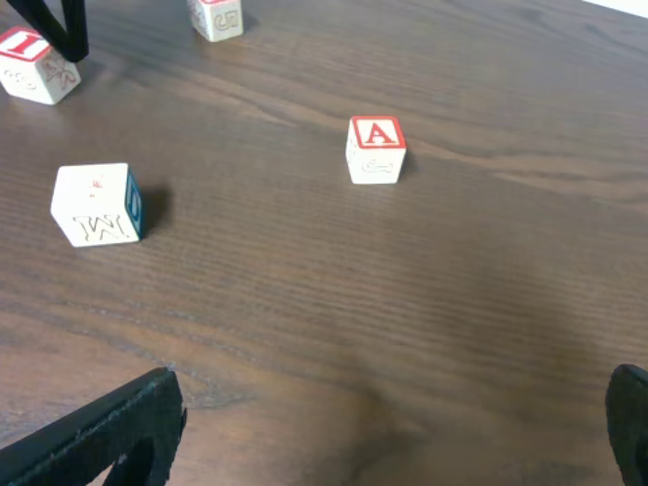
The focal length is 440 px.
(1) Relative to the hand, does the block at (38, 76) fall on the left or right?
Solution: left
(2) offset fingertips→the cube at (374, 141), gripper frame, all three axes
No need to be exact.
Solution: The fingertips need to go 0 in left, 1 in up and 7 in forward.
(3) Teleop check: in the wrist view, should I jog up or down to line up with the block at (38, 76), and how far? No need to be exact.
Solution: Roughly 2 in up.
